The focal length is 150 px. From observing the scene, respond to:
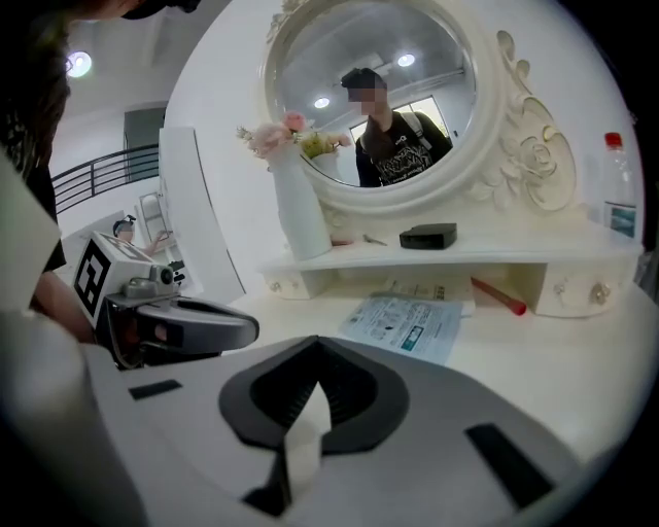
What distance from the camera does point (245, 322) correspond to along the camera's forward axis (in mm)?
113

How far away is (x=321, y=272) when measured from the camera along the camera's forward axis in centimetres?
35.4

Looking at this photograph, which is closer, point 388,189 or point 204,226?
point 388,189

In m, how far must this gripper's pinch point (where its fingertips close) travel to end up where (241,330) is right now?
0.059

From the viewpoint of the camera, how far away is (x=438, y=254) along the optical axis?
157 mm

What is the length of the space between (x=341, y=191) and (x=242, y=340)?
0.298 m

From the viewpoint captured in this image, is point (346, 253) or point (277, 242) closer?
point (346, 253)

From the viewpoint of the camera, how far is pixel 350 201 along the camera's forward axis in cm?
29.6

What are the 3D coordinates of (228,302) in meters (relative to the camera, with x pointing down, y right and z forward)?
(0.248, -0.614, 0.869)

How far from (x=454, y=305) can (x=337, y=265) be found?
0.598 feet

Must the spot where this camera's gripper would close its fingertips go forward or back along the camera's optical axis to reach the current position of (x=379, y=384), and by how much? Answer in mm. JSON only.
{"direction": "back", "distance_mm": 55}

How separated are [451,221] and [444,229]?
0.240 feet

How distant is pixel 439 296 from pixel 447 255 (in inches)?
3.45

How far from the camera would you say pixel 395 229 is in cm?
27.4

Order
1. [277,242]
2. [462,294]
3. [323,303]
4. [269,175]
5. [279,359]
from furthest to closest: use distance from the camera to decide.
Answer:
[277,242] > [269,175] > [323,303] > [462,294] > [279,359]

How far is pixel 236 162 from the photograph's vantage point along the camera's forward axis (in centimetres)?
51.5

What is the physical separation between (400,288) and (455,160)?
0.754 ft

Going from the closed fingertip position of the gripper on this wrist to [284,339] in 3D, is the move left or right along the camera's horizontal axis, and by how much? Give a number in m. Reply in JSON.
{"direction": "left", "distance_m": 0.059}

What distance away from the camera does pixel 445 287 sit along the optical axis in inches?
8.33

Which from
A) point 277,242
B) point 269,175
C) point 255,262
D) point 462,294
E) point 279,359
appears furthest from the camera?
point 255,262

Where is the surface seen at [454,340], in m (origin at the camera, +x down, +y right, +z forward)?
(0.086, 0.142, 0.133)

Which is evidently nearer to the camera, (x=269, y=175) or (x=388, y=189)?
(x=388, y=189)

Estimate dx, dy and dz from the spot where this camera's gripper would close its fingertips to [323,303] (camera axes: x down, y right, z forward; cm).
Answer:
(2.8, 0.3, 19.8)

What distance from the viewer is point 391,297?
24.3cm

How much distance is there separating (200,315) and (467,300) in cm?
30.7

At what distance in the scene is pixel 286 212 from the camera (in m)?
0.297

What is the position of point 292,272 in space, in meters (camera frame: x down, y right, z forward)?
(0.020, -0.067, 0.311)
